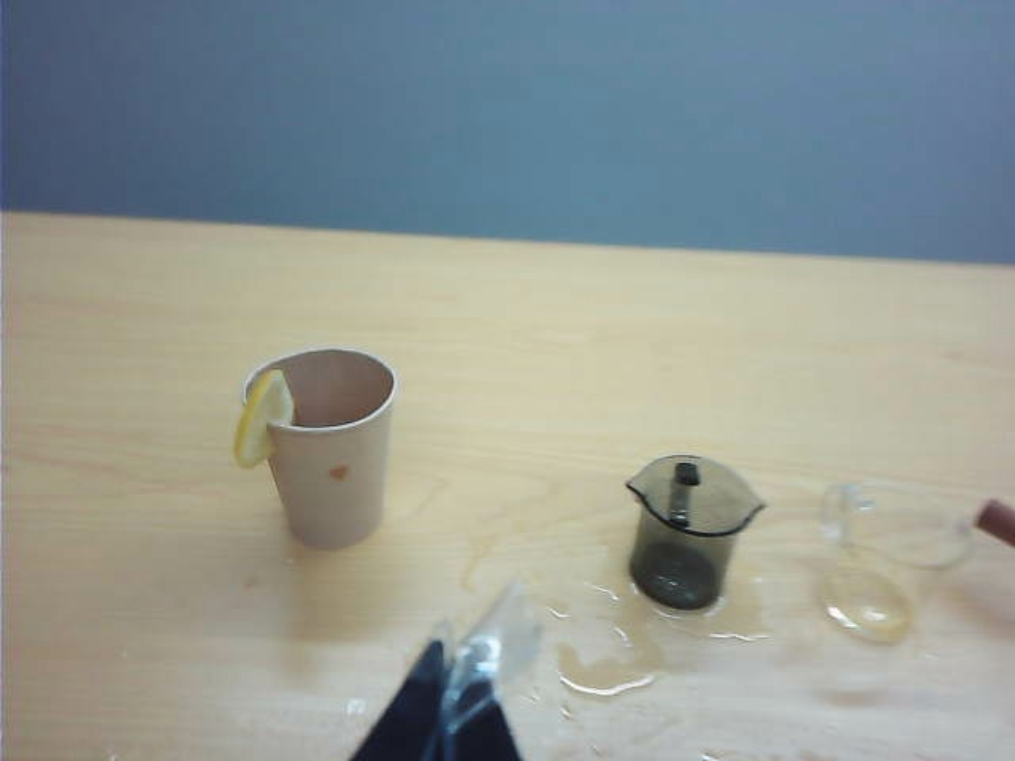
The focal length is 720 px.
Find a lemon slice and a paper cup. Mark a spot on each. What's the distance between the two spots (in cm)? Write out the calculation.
Lemon slice: pixel (262, 416), depth: about 33.0 cm
Paper cup: pixel (337, 460), depth: about 35.8 cm
Difference in the image plane: about 3.6 cm
Depth difference = 35.8 - 33.0 = 2.8 cm
Straight-line distance = sqrt(difference in the image plane^2 + depth difference^2) = sqrt(3.6^2 + 2.8^2) = 4.6 cm
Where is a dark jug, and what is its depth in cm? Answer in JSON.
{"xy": [690, 531], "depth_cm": 34.5}
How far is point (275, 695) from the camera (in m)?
0.328
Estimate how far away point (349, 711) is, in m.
0.324
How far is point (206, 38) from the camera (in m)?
0.653
